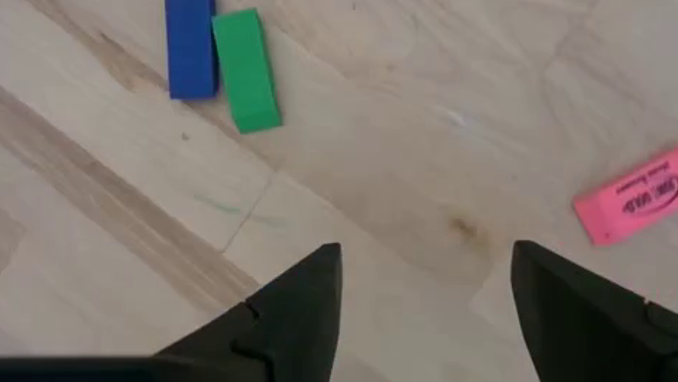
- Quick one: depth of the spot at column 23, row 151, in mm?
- About 221 mm.
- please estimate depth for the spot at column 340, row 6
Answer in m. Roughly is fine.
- About 0.19 m.
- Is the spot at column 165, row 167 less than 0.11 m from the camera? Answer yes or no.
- No.
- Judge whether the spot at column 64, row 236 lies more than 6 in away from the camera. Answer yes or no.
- Yes.
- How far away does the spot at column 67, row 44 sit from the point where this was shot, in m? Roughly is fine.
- About 0.21 m.
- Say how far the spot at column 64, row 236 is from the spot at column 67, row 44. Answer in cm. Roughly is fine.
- About 9 cm.
